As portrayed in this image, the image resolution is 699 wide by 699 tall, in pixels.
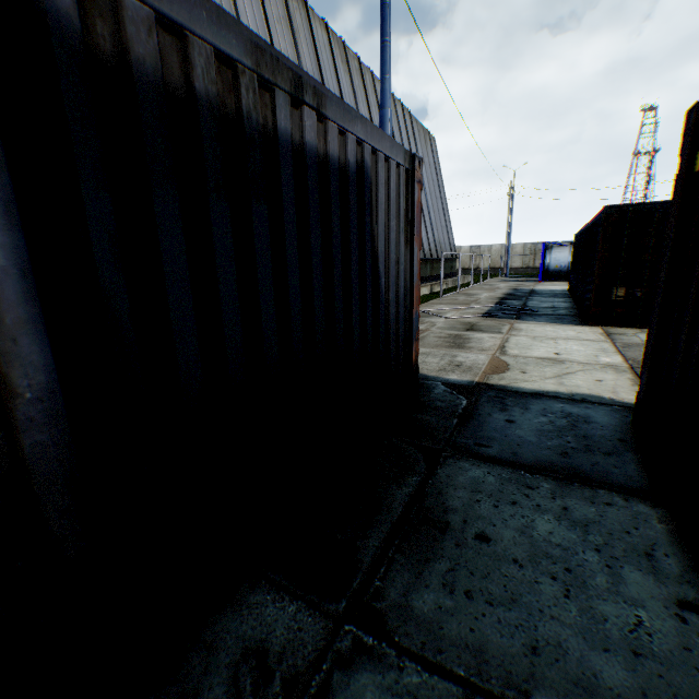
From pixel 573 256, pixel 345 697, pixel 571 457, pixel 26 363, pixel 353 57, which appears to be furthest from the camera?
pixel 573 256

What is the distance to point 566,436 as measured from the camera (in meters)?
3.61

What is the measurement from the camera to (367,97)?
1695 cm

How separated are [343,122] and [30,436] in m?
2.77

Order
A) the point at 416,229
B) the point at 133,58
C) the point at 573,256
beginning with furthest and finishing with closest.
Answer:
the point at 573,256, the point at 416,229, the point at 133,58

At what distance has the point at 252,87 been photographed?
75.7 inches

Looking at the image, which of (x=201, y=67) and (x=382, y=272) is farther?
(x=382, y=272)

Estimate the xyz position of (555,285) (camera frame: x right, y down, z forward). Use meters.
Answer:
(13.64, -4.23, 23.16)

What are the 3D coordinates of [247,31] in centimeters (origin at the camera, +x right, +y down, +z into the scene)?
(-54, -167, 184)

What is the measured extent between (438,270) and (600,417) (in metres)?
21.8

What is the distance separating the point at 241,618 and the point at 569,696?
154 centimetres

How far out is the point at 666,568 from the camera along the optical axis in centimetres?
206

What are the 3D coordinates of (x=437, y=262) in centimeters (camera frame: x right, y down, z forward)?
(608, -600, 2416)

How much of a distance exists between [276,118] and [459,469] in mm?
2997

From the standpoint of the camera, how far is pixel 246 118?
6.24ft

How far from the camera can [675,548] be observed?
7.20 ft

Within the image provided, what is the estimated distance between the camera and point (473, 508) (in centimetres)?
260

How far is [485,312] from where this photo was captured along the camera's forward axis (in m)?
12.2

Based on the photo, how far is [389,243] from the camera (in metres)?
3.76

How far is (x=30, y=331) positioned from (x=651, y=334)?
4581 millimetres

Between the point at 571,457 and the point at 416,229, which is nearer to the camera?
the point at 571,457

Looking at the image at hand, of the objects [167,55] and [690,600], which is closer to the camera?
[167,55]

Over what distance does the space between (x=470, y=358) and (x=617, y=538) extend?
443cm
